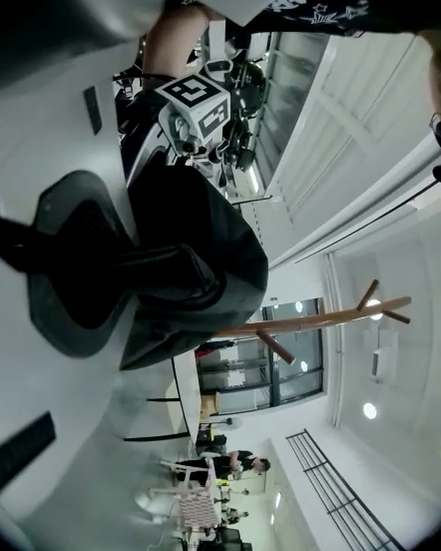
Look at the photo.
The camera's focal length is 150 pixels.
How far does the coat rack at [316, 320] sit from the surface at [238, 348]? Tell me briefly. Roughly 14.9 ft.
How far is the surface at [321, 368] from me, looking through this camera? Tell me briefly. 13.8 ft or so.
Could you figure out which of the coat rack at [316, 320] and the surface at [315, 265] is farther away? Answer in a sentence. The surface at [315, 265] is more distant.
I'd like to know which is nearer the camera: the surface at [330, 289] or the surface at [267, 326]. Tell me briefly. Closer: the surface at [267, 326]
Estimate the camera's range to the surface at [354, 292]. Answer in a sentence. Its depth is about 13.1 ft.
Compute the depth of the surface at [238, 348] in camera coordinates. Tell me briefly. 14.2 ft.
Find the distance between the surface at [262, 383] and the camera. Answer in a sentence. It's about 13.5 ft away.
